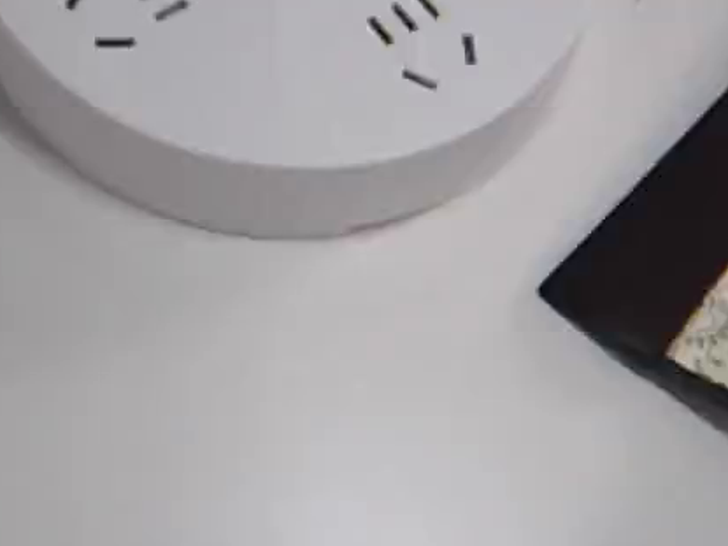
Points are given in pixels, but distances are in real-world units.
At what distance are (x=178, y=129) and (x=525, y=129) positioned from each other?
81mm

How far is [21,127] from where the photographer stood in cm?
36.2

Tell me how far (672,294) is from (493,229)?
1.72 inches

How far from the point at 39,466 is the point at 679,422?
0.138m

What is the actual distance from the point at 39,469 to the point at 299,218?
7.6cm

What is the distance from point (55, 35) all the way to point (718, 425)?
0.166 meters

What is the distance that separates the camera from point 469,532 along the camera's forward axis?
0.331 metres

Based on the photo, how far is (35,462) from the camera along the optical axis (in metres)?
0.329

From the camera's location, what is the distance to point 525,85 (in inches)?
13.60

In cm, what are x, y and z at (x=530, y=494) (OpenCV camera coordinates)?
(3.6, 4.8, 33.7)

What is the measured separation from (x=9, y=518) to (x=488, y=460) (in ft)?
0.327

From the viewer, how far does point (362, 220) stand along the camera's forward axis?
1.159ft

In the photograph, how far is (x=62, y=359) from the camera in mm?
339

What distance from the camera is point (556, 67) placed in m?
0.351

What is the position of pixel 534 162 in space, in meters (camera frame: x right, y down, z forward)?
(0.040, -0.026, 0.372)

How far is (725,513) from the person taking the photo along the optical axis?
340 mm

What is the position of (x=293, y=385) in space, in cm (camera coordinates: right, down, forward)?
(-1.5, 2.4, 34.2)

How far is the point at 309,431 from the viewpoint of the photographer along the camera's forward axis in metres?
0.337
